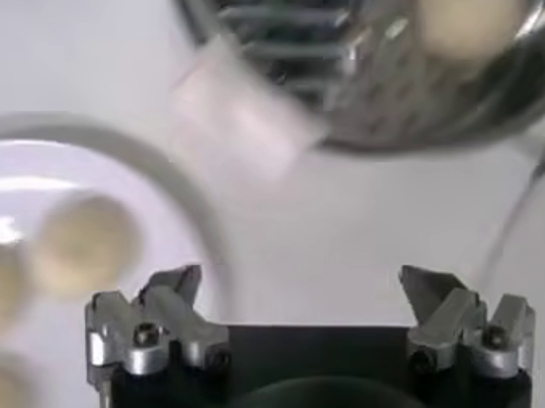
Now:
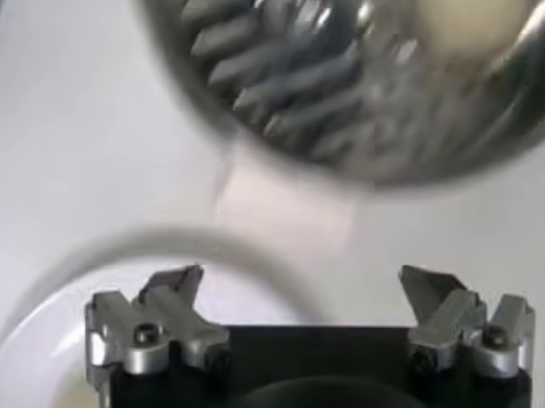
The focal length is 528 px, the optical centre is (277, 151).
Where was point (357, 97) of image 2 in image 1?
[338, 54]
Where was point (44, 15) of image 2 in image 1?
out of view
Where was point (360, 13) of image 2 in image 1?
out of view
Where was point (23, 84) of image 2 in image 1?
out of view
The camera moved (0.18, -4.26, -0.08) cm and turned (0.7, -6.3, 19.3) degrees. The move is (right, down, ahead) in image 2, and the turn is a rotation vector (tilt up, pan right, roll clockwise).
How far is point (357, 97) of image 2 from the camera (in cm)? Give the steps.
Same point in image 1: (338, 54)
Lens distortion: small
Without the rotation = (338, 54) rotated by (-0.7, 6.3, -19.3) degrees = (361, 34)
Shift in y = 34 - 97 = -63 px
Pixels from centre = 34 - 151 = -117 px
Depth = (focal length · move down - pixels from centre · move ahead) / shift = (528 · (-4.26) - (-117) · (-0.08)) / (-63) = (-2249.28 - 9.36) / (-63) = -2258.64 / (-63) = 35.9 cm
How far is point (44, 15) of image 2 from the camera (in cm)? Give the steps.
Same point in image 1: out of view, so can't triangulate
Depth by eye ≈ 49.0 cm
